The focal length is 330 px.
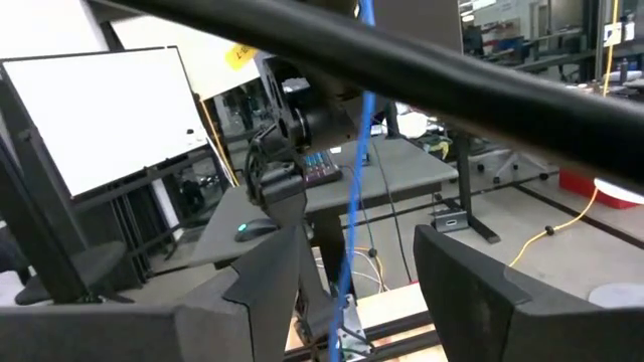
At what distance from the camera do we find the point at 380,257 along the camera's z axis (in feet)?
7.578

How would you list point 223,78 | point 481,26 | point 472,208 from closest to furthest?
point 472,208
point 223,78
point 481,26

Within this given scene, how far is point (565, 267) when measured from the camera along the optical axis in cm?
184.1

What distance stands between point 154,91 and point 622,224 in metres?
3.516

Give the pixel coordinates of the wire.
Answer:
(359, 171)

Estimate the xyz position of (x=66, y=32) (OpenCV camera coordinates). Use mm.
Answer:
(-2062, -1178, 2522)

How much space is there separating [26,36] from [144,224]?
1580mm

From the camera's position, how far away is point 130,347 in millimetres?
35

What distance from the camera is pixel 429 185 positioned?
0.887 m

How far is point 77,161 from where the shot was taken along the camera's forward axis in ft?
7.112

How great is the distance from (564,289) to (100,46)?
3.786 metres

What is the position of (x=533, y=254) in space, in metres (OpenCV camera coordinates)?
(1.282, 0.455, 1.999)

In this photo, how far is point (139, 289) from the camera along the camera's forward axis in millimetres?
2547

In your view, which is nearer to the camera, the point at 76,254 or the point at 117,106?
the point at 76,254

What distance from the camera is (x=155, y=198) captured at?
2.879 metres

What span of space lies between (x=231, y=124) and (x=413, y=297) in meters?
3.024

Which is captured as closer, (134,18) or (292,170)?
(292,170)

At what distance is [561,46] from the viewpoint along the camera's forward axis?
140.21 inches
